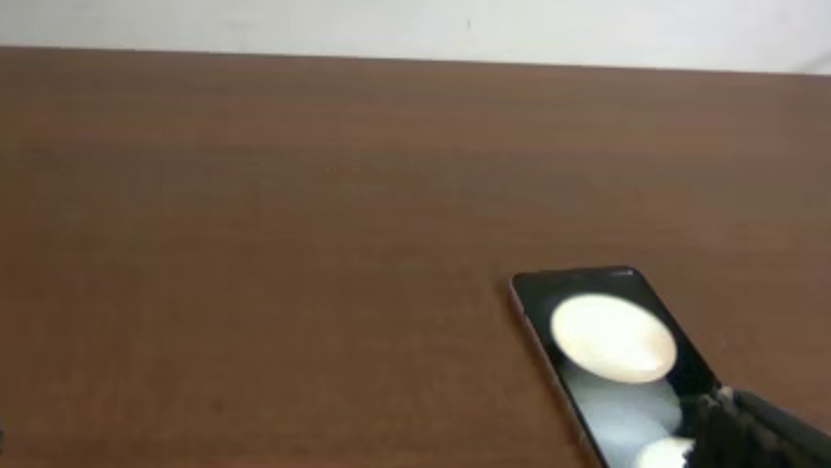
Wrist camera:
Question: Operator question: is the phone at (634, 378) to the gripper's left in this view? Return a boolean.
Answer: False

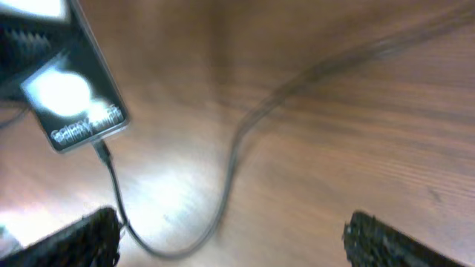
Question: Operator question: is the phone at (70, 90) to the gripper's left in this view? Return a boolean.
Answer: True

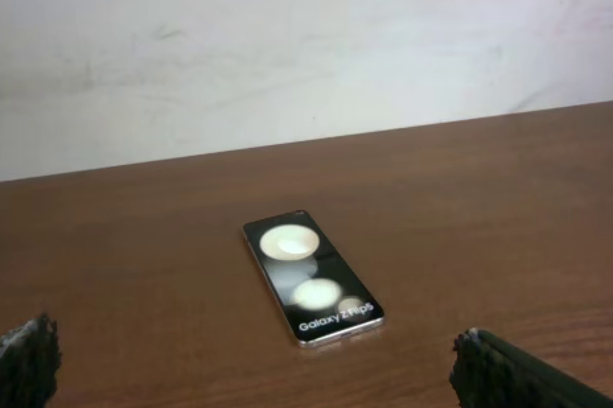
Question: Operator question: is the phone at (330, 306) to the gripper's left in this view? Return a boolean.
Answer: False

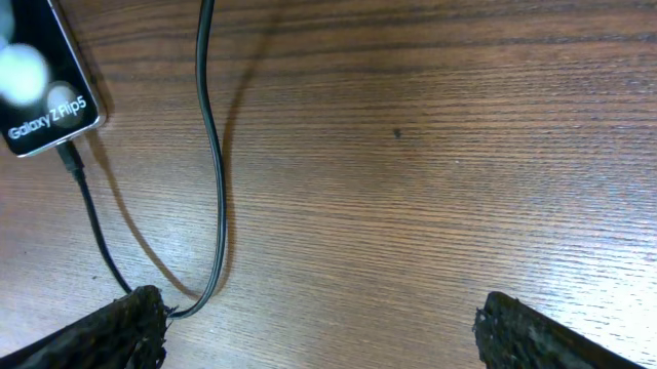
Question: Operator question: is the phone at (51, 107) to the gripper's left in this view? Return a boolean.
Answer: True

